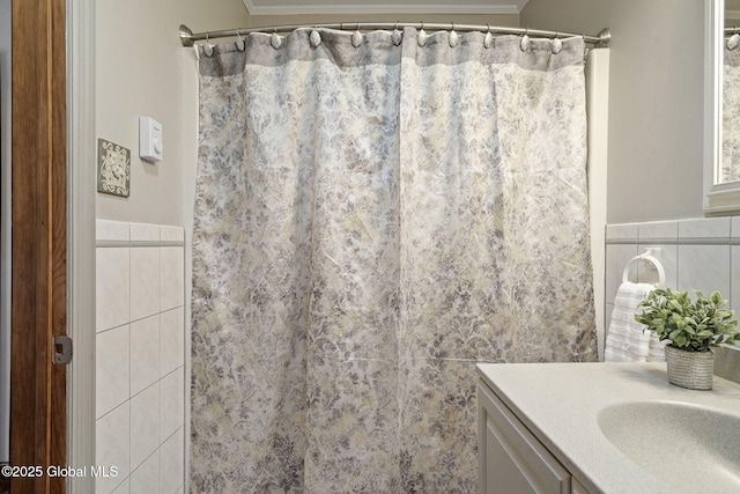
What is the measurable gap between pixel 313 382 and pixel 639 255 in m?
1.24

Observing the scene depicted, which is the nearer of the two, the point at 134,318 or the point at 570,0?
the point at 134,318

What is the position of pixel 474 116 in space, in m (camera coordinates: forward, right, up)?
(1.43, 0.41, 0.51)

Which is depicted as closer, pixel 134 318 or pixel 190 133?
pixel 134 318

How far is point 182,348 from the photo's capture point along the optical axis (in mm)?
1467

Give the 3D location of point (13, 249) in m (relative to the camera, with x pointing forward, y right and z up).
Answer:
(0.85, -0.83, -0.01)

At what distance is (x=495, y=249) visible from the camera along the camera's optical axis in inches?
56.1

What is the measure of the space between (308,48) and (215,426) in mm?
1555

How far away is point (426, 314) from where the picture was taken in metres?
1.47

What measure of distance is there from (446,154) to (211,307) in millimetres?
1129

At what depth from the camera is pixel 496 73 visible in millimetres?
1443

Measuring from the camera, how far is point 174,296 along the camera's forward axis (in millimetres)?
1401

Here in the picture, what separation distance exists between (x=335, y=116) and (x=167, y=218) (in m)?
0.75

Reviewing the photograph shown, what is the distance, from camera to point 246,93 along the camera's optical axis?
1.45m

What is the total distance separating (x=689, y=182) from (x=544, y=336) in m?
0.72

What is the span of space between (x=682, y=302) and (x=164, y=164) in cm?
162

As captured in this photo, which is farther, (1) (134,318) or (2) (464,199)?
(2) (464,199)

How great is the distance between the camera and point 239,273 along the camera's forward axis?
4.95 feet

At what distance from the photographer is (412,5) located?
2.10 metres

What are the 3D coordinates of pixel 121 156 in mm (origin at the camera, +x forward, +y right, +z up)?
(1096, -737, 268)

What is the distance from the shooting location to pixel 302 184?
1.50m
